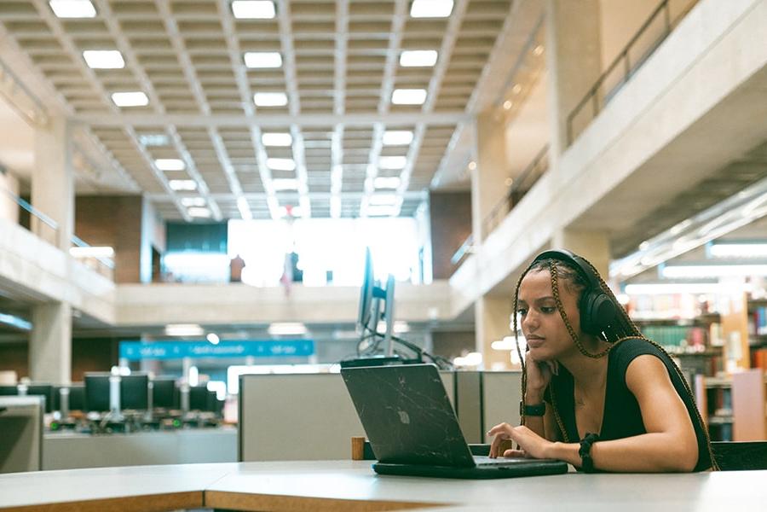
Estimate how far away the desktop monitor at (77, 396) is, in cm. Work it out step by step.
Edges: (77, 382), (77, 410)
Actual size ≈ 36.5 cm
Apparent size = 410 − 382 = 28 px
Focal length ≈ 990 px
Depth = focal length × actual size / apparent size = 990 × 36.5 / 28 = 1290.5 cm
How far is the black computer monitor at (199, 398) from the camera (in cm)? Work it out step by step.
Edges: (199, 385), (199, 410)
Actual size ≈ 33.6 cm
Apparent size = 410 − 385 = 25 px
Depth = focal length × actual size / apparent size = 990 × 33.6 / 25 = 1330.6 cm
